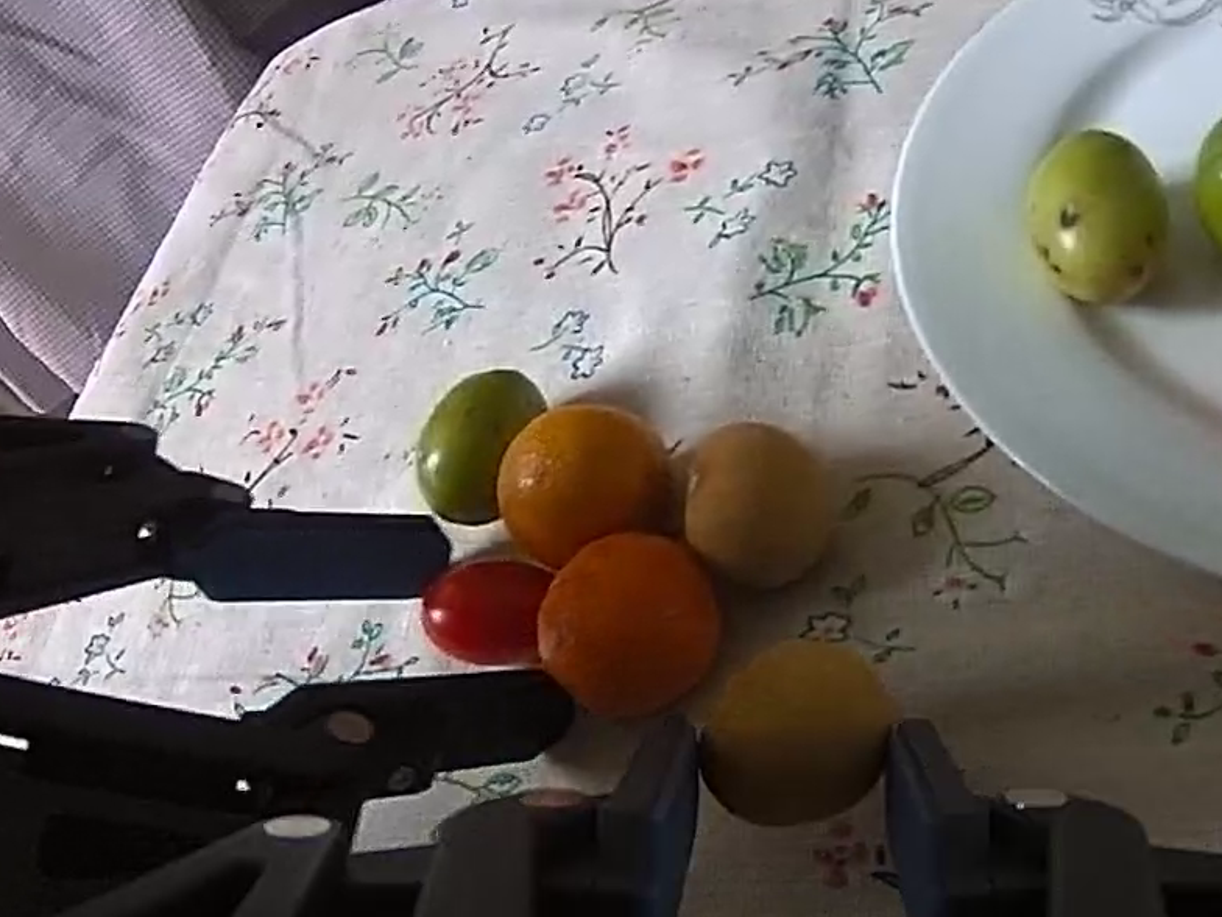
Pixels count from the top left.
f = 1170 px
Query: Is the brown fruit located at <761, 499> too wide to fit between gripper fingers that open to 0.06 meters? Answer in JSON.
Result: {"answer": false}
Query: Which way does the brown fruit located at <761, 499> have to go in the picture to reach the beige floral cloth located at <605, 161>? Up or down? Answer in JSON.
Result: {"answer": "up"}
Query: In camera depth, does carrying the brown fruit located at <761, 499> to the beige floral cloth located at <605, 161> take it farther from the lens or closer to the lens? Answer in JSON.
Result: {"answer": "farther"}
